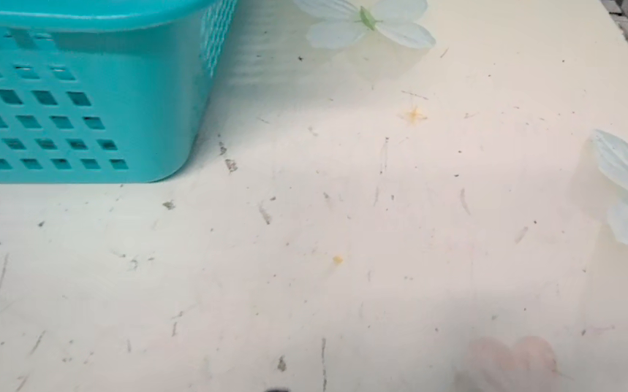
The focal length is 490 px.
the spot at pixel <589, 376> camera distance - 19 cm
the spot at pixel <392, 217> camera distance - 24 cm
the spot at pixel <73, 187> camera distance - 27 cm
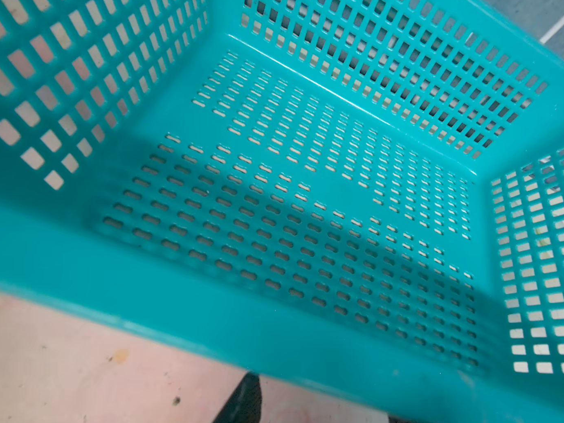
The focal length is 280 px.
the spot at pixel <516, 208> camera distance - 22 cm
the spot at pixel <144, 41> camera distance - 18 cm
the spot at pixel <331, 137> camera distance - 23 cm
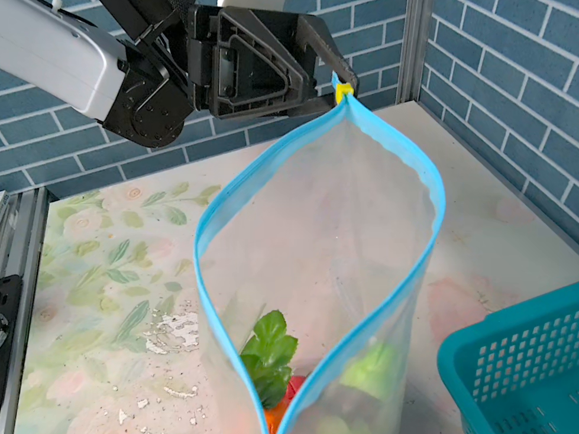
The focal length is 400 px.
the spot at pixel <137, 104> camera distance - 33 cm
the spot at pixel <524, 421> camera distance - 39 cm
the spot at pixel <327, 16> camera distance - 72 cm
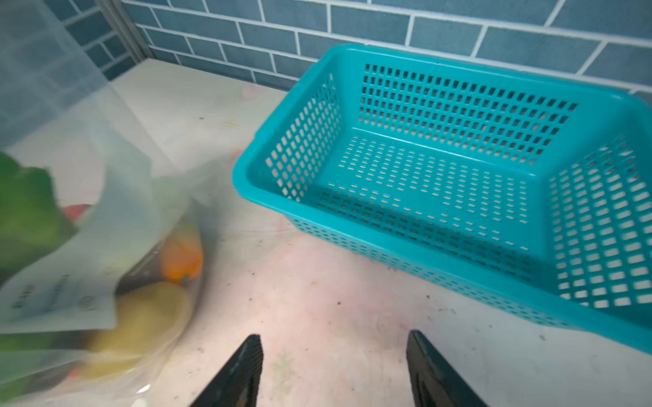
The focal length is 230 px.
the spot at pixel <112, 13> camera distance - 49 cm
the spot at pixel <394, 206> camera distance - 30 cm
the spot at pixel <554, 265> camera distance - 24 cm
